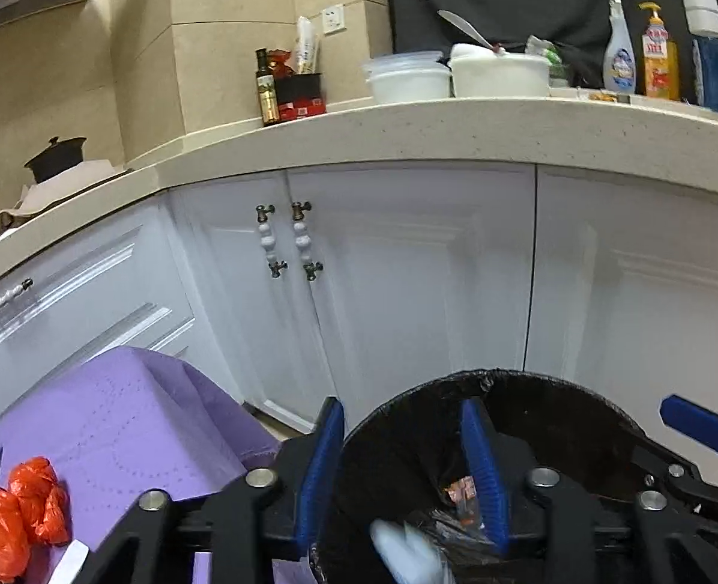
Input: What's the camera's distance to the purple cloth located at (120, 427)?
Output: Looks like 9.3 inches.
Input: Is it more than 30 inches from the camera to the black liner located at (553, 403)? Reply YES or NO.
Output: NO
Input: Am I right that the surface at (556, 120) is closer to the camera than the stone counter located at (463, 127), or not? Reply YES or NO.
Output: YES
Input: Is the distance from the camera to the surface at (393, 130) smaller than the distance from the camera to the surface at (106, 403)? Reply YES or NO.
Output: NO
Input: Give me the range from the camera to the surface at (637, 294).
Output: The depth is 11.7 inches.
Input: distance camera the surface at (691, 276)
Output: Its depth is about 9.8 inches.
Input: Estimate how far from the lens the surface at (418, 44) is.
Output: The surface at (418, 44) sits about 34.2 inches away.
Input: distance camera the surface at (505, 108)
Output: Roughly 10.9 inches.
